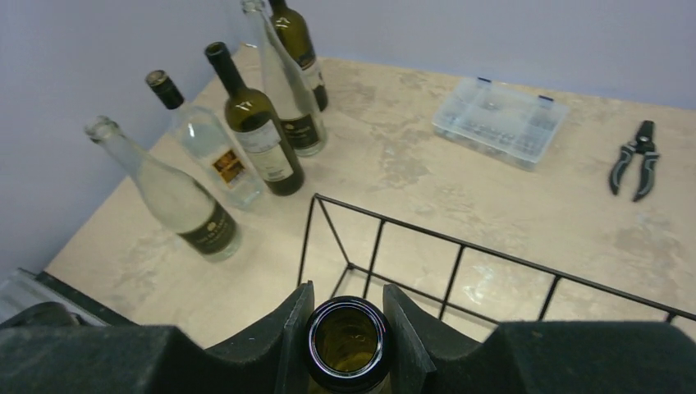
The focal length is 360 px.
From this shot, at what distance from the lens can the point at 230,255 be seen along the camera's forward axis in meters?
0.622

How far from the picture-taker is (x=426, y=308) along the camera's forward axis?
0.518 metres

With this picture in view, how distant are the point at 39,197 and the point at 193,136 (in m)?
0.410

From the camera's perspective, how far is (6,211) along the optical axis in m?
0.639

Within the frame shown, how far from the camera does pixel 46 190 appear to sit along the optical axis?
0.686 m

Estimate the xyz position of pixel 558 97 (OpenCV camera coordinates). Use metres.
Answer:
(0.398, -0.203, 0.688)

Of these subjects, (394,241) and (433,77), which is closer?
(394,241)

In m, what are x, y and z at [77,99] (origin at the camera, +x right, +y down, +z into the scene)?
(-0.543, -0.200, 0.691)

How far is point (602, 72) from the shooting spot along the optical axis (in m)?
0.638

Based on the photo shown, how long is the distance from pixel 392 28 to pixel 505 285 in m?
0.560

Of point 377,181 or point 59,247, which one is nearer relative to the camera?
point 377,181

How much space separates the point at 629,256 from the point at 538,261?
12.5cm

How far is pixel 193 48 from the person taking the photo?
2.908 feet

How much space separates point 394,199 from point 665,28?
0.498 meters

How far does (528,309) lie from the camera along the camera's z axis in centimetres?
49.5

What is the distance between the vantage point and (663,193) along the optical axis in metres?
0.549

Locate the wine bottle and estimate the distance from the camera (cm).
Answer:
(348, 342), 12.2 cm

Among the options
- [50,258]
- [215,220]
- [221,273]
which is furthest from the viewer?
[50,258]
